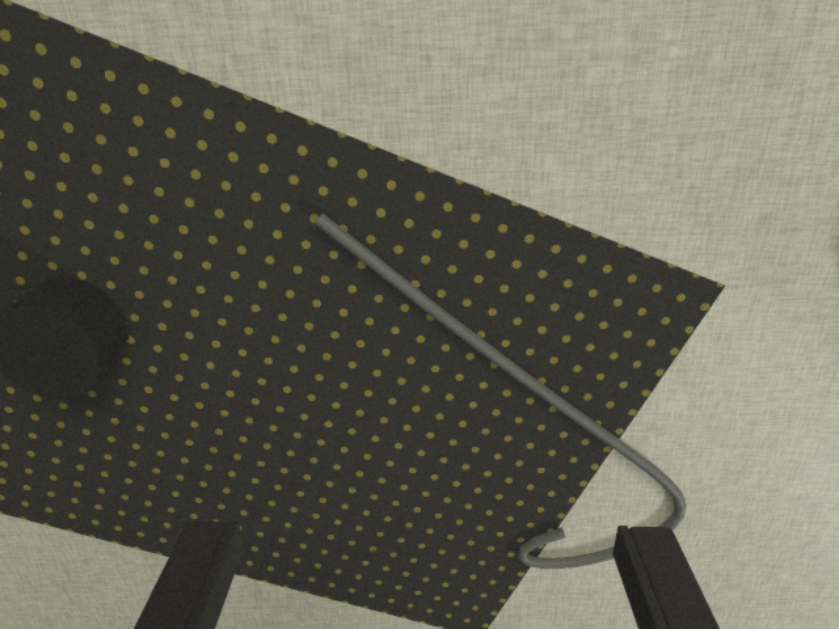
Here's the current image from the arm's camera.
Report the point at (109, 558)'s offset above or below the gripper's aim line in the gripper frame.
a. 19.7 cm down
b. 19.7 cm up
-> a
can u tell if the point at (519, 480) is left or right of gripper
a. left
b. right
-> b
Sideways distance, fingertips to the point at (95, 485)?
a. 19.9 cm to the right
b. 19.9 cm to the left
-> b
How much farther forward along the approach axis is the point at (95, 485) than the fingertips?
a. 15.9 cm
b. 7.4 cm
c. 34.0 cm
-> a
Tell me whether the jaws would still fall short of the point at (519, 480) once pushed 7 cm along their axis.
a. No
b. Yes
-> b
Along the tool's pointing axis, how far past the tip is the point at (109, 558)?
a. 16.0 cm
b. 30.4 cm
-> a
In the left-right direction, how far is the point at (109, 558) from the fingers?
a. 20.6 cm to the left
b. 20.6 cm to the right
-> a
